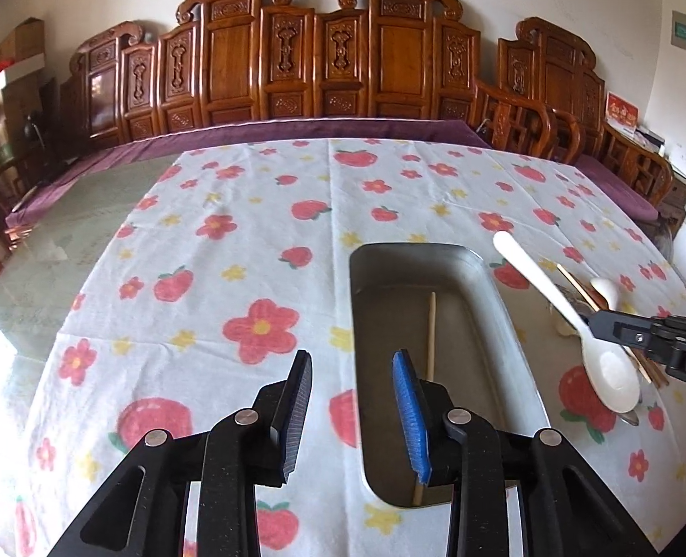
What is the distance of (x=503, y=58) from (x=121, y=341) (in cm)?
159.0

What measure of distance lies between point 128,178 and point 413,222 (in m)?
0.592

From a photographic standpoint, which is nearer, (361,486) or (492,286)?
(361,486)

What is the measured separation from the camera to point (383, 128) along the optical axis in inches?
39.69

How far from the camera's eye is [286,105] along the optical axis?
3.645 ft

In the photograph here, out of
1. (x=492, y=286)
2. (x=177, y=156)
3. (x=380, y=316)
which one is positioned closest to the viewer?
(x=492, y=286)

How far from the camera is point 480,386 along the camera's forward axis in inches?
8.94

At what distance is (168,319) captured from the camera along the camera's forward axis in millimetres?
272

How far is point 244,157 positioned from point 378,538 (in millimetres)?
609

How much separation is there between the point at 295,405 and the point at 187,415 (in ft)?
0.574

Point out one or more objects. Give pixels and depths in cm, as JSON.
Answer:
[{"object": "tray", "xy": [475, 342], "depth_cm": 25.8}]

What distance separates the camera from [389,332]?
26.6 cm

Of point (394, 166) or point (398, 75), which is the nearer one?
point (394, 166)

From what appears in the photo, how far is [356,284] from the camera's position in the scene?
279 millimetres

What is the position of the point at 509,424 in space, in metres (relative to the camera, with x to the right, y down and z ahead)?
(0.128, 0.114, 0.194)

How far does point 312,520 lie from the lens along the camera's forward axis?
156 mm

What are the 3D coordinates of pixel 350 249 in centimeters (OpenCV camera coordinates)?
(0.9, -3.2, 34.8)

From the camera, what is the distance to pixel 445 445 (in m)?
0.069
